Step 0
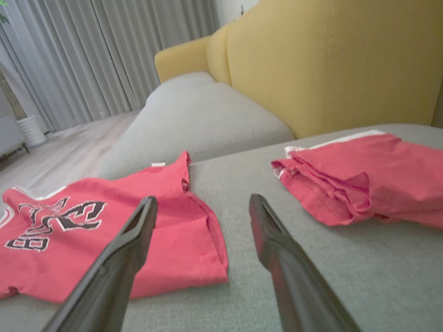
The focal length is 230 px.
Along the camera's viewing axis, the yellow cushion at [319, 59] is 51.8 cm out.
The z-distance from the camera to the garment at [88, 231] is 25.7 cm.
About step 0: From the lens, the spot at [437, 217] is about 18.5 cm away.
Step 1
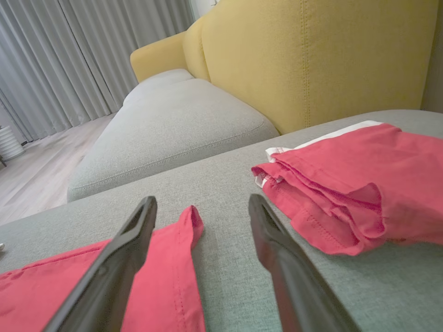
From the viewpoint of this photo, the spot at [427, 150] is 20.9 cm away.
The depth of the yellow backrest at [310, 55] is 46.4 cm.
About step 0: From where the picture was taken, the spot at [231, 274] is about 18.8 cm away.
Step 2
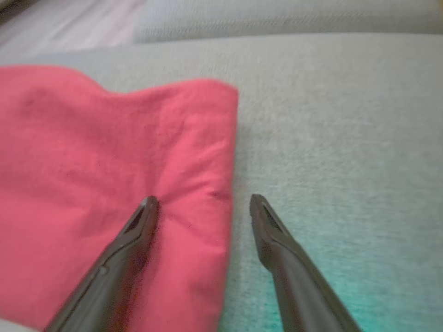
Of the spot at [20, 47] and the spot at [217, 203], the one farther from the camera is the spot at [20, 47].
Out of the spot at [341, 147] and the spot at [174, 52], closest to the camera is the spot at [341, 147].
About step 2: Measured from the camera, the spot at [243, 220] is 10.9 cm away.
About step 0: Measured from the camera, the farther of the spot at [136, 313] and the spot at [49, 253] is the spot at [49, 253].
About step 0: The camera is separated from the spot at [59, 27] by 300.9 cm.
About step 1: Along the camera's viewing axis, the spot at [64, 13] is 283.7 cm out.
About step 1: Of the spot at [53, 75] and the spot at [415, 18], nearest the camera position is the spot at [415, 18].
